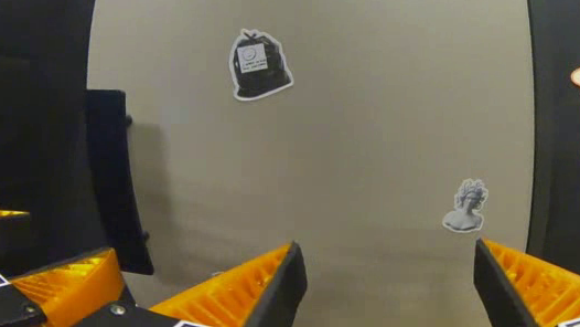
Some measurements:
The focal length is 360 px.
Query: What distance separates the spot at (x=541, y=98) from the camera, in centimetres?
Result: 21.6 centimetres, roughly.
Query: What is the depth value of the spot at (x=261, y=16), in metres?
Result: That's 0.206 metres.
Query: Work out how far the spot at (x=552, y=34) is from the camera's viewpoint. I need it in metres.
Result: I'd say 0.644 metres.
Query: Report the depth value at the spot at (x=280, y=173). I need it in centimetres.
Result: Somewhere near 22.2 centimetres.
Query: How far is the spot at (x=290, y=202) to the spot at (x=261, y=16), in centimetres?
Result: Looks like 13.6 centimetres.
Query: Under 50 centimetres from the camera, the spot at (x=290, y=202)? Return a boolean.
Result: true
